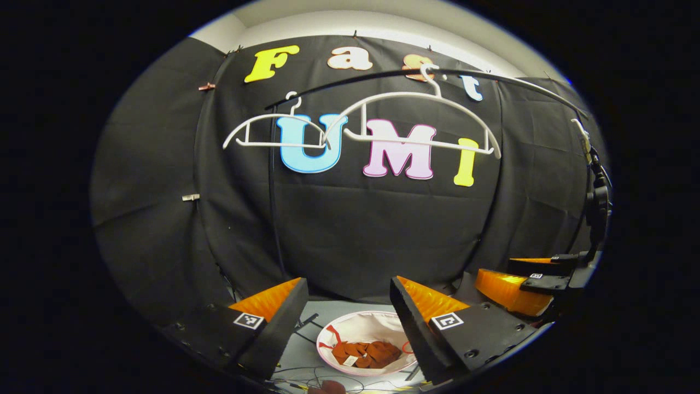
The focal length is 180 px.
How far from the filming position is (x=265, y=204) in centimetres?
77.5

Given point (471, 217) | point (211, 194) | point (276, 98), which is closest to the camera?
point (276, 98)

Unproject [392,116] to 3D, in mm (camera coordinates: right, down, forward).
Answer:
(201, -437, 708)

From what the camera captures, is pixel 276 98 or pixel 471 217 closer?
pixel 276 98

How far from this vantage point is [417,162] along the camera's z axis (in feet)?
2.421

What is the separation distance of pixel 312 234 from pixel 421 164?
2.090ft

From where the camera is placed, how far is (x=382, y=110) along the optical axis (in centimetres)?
70.2

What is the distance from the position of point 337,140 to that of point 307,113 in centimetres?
21.3

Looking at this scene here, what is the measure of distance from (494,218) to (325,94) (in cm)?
126.6

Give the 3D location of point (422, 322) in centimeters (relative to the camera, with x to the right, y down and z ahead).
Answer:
(4.1, 7.8, 6.9)

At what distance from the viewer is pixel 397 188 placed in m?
0.759

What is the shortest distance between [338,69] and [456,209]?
103.9cm

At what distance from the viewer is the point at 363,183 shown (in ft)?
2.474

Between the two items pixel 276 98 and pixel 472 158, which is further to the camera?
pixel 472 158

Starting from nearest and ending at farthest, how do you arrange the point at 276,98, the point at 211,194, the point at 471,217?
the point at 276,98, the point at 211,194, the point at 471,217

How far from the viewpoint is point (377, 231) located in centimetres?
81.1

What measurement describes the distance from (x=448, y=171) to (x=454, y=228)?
36.1cm

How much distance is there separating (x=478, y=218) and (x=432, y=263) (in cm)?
41.8

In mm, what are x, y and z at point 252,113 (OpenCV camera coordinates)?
(-480, -485, 666)

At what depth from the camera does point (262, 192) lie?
0.760 meters

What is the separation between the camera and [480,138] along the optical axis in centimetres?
72.2

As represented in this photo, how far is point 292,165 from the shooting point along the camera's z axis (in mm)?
719
